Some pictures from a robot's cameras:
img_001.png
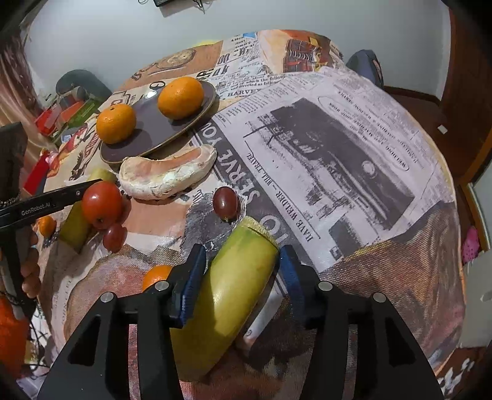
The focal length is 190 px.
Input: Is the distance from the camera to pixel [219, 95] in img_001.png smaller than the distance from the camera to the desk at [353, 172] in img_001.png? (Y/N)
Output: N
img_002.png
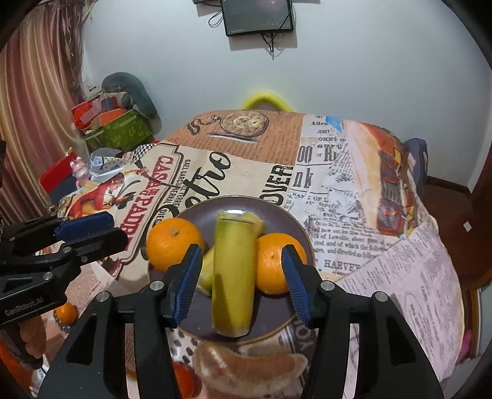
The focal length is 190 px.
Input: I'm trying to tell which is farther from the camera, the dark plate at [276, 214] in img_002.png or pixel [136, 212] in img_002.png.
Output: pixel [136, 212] in img_002.png
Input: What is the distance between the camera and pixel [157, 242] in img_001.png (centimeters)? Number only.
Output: 14.9
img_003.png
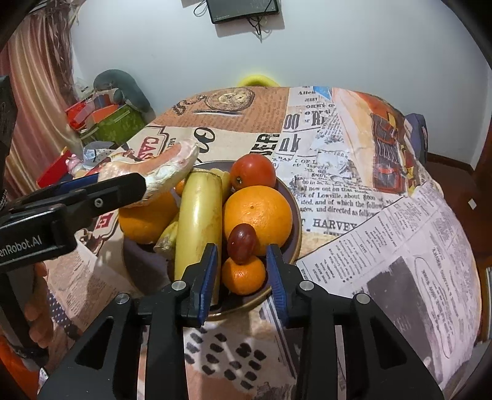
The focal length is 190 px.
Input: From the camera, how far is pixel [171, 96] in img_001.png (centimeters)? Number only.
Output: 19.5
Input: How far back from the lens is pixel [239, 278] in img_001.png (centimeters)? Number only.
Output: 9.8
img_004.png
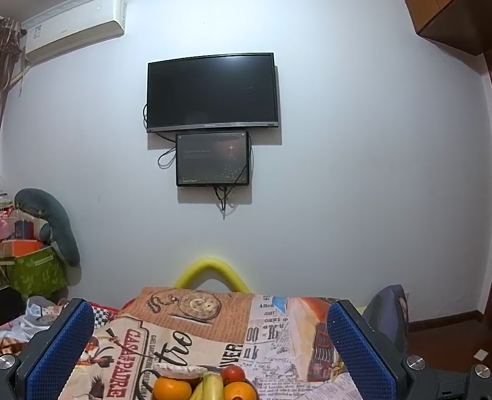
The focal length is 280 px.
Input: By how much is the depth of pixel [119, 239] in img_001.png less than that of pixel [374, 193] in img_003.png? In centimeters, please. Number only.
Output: 4.1
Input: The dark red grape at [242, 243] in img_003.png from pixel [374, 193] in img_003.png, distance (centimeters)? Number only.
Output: 17.6
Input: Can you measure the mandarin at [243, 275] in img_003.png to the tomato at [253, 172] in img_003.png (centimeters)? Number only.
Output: 9.8
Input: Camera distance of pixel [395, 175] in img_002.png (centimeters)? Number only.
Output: 29.0
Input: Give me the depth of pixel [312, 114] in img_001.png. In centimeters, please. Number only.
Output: 18.1
